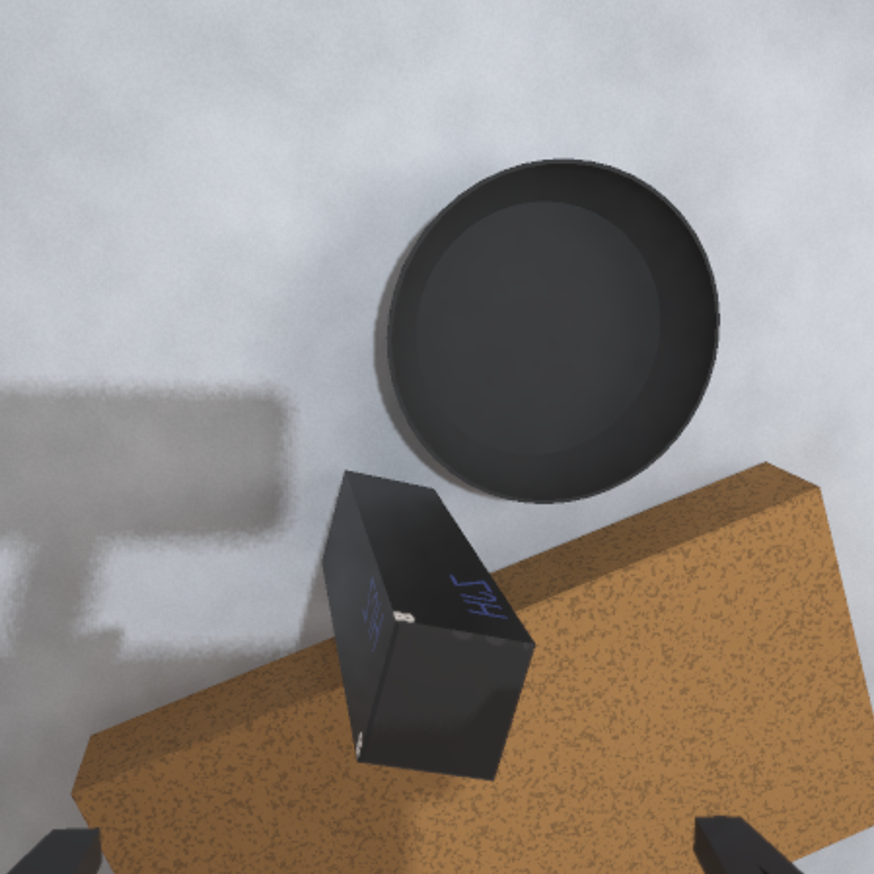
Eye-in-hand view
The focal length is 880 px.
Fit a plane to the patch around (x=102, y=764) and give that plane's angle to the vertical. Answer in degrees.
0 degrees.
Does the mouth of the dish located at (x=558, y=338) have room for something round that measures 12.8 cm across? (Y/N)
N.
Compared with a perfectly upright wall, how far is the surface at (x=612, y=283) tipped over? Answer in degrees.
90 degrees.
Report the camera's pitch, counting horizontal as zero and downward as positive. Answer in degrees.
73 degrees.
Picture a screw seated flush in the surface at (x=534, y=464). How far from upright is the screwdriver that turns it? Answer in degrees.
44 degrees.
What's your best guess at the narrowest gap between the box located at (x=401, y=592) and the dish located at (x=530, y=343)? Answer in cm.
0.9 cm.
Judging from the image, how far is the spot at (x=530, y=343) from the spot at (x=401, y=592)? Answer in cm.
10.6 cm.
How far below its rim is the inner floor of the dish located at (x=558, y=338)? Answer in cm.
1.6 cm.
